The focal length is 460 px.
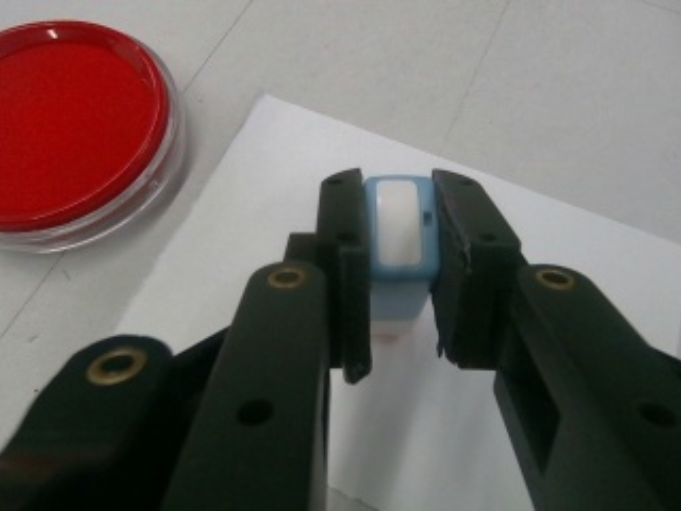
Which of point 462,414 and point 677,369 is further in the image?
point 462,414

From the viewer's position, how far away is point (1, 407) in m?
0.128

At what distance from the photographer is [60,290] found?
140mm

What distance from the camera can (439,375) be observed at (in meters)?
0.128

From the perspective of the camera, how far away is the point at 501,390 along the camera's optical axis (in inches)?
3.39

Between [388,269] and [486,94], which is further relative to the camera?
[486,94]

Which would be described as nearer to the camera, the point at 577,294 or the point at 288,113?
the point at 577,294

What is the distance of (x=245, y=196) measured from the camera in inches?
5.89

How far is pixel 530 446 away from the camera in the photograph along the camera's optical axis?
7.2cm

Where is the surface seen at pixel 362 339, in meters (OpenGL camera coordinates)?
(0.005, -0.017, -0.091)

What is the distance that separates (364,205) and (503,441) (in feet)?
0.244

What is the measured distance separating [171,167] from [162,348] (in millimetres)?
98

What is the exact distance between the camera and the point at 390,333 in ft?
0.433

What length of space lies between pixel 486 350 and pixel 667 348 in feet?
0.250

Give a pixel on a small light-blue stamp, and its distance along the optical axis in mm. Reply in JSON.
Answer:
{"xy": [401, 241], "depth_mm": 101}

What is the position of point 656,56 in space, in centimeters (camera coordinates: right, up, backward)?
(12.0, 7.6, -16.8)

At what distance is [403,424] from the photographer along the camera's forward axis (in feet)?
0.405

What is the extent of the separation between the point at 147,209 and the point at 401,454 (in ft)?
0.345
